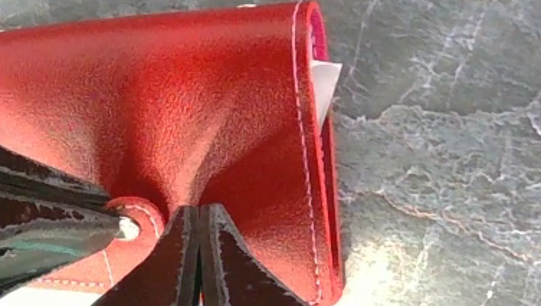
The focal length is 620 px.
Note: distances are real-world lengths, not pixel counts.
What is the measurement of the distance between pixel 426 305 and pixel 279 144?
5.7 cm

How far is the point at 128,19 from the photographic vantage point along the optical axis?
0.484 ft

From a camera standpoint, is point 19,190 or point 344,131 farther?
point 344,131

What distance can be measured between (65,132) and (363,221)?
0.08m

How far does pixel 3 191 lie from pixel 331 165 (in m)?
0.07

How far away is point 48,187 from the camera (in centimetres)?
12.3

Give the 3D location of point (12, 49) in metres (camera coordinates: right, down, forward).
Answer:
(-0.066, -0.027, 0.153)

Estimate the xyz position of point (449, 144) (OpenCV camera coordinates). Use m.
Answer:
(0.039, -0.002, 0.143)

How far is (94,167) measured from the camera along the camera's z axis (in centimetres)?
15.4

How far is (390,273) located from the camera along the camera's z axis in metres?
0.16

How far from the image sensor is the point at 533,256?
14.6 centimetres

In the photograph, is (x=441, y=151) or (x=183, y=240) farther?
(x=441, y=151)

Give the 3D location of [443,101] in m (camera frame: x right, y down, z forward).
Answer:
(0.037, -0.011, 0.140)

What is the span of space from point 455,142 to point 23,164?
3.64 inches

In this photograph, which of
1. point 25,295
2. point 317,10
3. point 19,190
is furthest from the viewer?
point 25,295

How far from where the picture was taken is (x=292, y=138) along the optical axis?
0.14m

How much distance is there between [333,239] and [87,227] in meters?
0.06

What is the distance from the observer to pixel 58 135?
0.503 ft

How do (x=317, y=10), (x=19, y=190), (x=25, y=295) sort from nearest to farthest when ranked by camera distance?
1. (x=19, y=190)
2. (x=317, y=10)
3. (x=25, y=295)

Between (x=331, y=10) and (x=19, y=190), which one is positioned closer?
(x=19, y=190)

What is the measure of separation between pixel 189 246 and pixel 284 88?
43 millimetres

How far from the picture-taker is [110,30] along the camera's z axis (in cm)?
14.7

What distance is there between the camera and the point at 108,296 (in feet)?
0.29
